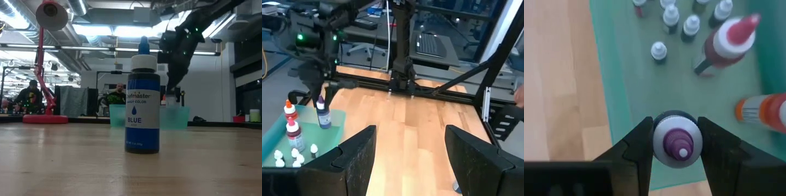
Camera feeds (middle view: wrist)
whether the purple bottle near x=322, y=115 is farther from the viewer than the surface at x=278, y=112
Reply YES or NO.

NO.

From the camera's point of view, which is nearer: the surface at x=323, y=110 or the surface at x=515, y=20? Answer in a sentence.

The surface at x=323, y=110 is closer to the camera.

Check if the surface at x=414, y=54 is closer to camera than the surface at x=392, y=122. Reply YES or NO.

NO.

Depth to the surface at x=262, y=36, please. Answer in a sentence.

I'd estimate 323.3 cm.

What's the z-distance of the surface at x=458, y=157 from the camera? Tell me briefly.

8.4 cm or so.

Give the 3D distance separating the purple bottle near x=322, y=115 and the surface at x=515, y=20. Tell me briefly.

Roughly 71.2 cm.

